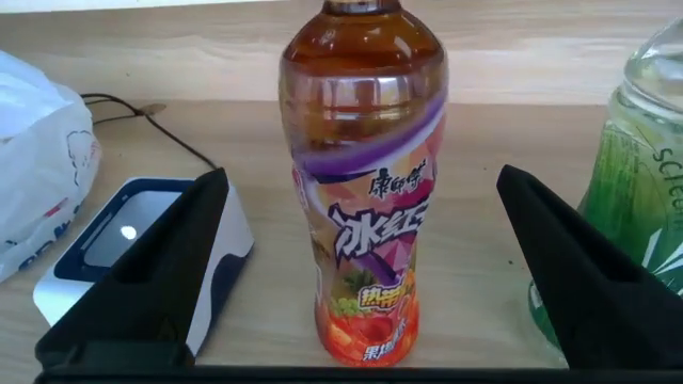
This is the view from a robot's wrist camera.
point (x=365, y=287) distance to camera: 6.3 inches
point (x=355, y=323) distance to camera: 7.0 inches
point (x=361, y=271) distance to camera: 6.0 inches
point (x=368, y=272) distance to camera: 6.0 inches
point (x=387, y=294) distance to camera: 6.5 inches
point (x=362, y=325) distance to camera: 7.0 inches
